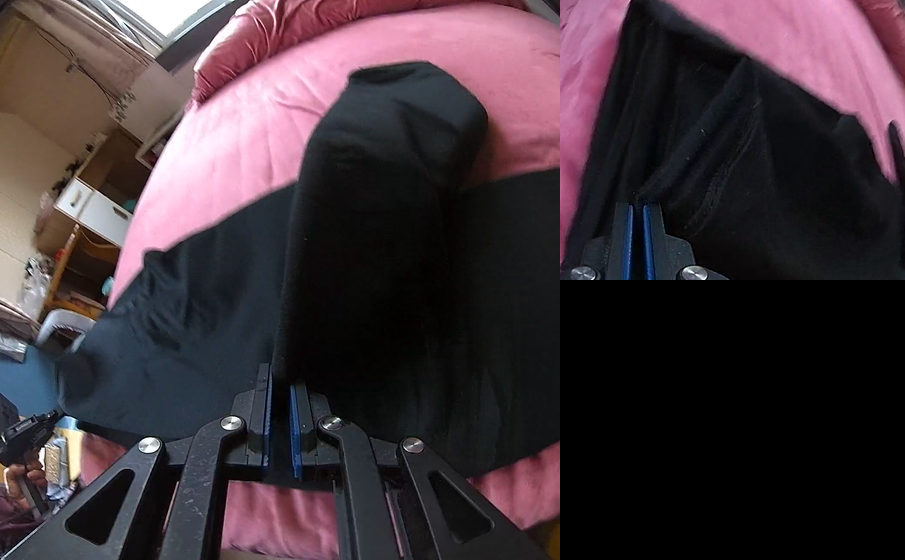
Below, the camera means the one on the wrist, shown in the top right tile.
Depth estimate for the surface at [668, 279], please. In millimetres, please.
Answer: 73 millimeters
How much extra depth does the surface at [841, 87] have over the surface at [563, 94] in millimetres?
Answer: 308 millimeters
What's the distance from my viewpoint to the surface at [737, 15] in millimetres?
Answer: 323 millimeters
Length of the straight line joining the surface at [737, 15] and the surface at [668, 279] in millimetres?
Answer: 300 millimeters
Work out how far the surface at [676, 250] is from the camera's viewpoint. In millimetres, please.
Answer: 86 millimeters
